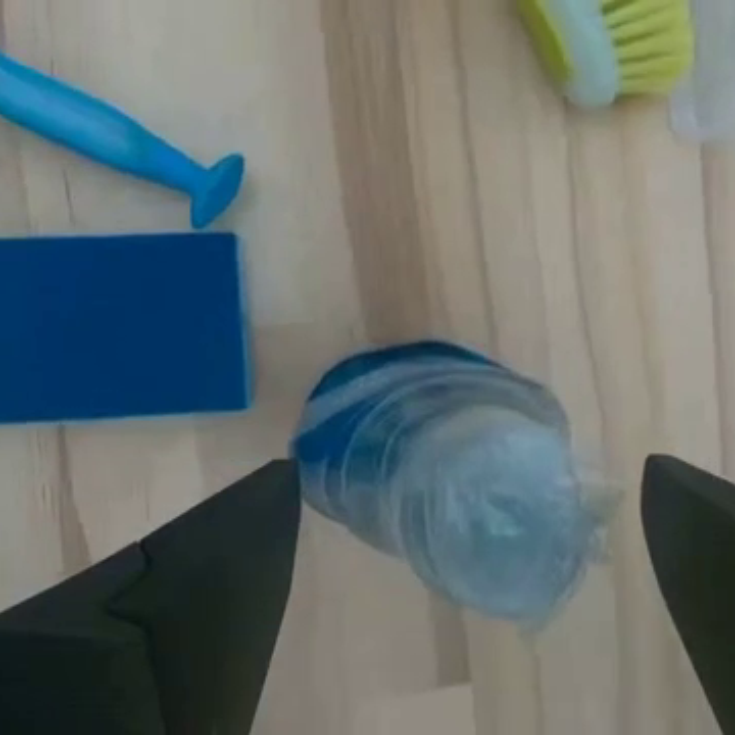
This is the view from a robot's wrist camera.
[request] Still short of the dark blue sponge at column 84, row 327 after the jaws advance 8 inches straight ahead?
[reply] No.
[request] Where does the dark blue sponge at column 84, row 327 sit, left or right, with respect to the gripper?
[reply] Left.
